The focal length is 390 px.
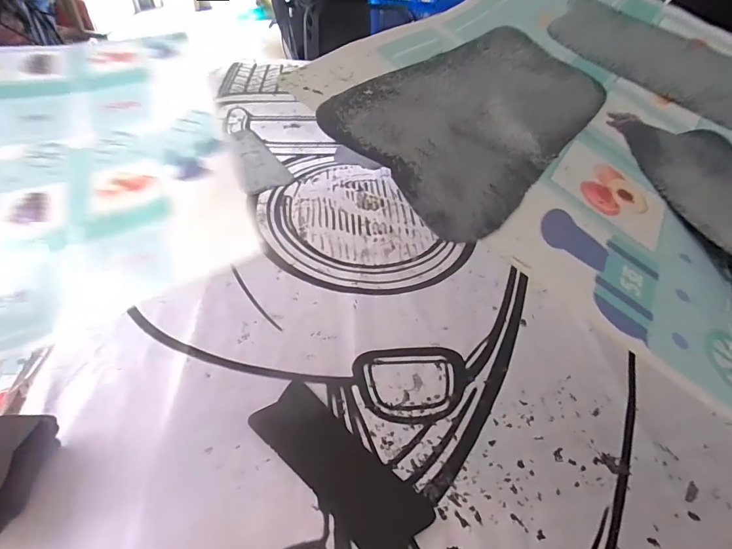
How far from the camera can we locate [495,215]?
6.99 inches

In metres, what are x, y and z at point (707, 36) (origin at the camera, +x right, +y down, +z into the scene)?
(0.316, -0.221, 0.363)

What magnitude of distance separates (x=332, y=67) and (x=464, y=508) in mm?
382

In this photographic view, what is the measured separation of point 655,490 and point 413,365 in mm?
270

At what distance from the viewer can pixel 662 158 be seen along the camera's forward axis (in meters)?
0.268

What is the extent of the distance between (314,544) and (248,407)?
145 mm

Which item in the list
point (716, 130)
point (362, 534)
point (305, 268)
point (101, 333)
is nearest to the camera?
point (716, 130)

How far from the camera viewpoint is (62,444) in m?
0.380

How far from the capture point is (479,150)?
20.1cm

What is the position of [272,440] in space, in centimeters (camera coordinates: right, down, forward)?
(-9.5, 16.9, 39.8)

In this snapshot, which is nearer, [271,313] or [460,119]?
[460,119]

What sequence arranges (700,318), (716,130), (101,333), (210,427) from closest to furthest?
(700,318) → (716,130) → (210,427) → (101,333)

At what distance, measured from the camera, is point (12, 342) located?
279mm

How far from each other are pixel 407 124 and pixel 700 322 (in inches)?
6.49

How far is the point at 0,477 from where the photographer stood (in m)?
0.328

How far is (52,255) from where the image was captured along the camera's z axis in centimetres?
34.2

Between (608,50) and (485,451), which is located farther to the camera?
(485,451)

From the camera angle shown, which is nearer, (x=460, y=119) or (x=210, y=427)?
(x=460, y=119)

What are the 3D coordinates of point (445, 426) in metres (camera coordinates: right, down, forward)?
(0.087, 0.165, 0.424)

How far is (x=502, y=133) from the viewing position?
0.222m

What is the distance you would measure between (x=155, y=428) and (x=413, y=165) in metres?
0.383

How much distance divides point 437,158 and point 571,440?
0.385 metres

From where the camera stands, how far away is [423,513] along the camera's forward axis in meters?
0.362
